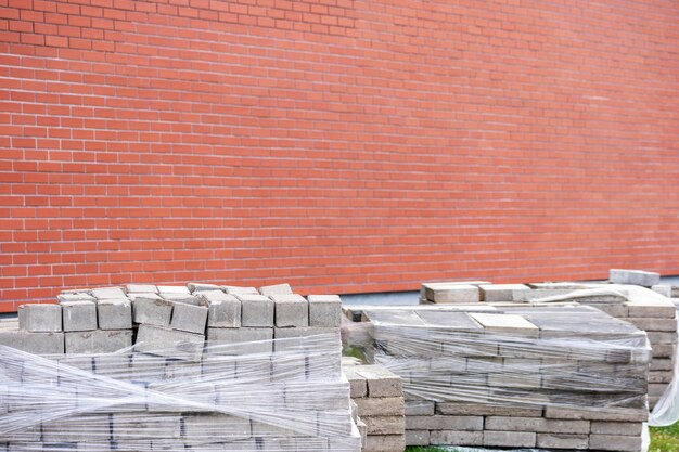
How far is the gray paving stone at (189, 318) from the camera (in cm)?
484.8
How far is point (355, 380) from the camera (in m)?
5.547
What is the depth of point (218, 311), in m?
4.887
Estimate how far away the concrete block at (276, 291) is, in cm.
555.9
